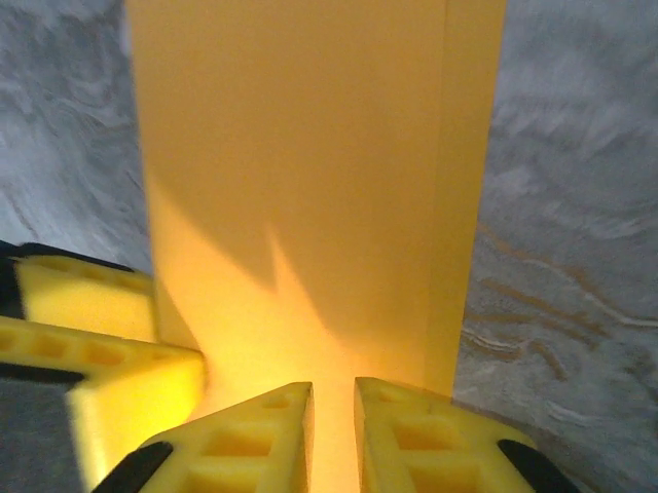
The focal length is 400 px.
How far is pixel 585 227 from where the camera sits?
2.64 inches

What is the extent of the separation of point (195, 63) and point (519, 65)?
87mm

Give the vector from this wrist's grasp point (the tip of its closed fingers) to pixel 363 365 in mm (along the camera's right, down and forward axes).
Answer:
(7, -5, 8)

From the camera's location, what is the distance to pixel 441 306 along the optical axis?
0.087 metres

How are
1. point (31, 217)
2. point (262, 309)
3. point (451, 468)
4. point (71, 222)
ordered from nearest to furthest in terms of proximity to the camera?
point (451, 468)
point (262, 309)
point (71, 222)
point (31, 217)

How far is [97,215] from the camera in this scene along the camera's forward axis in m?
0.195

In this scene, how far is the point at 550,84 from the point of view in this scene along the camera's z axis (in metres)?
0.066

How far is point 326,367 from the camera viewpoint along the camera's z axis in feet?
0.353

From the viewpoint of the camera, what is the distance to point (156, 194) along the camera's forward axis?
5.30 inches

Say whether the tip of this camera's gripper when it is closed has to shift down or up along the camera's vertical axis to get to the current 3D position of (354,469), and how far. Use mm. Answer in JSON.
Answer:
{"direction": "down", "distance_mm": 27}

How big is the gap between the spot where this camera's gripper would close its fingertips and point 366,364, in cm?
1.3

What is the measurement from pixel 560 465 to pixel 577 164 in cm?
5.8

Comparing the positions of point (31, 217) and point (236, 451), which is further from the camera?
point (31, 217)

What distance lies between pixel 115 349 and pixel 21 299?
5.3cm

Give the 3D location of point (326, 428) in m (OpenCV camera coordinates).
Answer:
(-0.001, 0.052, 0.114)

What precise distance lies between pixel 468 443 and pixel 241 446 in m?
0.040

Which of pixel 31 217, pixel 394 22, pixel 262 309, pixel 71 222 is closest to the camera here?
pixel 394 22

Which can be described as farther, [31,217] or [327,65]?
[31,217]

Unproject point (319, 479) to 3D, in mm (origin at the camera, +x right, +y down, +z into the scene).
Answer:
(-3, 71, 121)

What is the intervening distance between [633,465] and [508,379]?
0.023m

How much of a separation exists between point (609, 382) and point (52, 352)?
120 mm

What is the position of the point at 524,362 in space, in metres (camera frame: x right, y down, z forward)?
(0.038, 0.023, 0.078)

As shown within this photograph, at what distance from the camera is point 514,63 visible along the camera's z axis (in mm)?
69

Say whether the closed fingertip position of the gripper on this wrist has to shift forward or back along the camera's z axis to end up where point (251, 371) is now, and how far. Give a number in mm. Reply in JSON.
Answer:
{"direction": "forward", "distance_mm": 26}

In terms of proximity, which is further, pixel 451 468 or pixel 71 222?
pixel 71 222

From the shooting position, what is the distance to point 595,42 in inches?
2.41

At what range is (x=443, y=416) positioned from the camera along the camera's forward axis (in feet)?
0.233
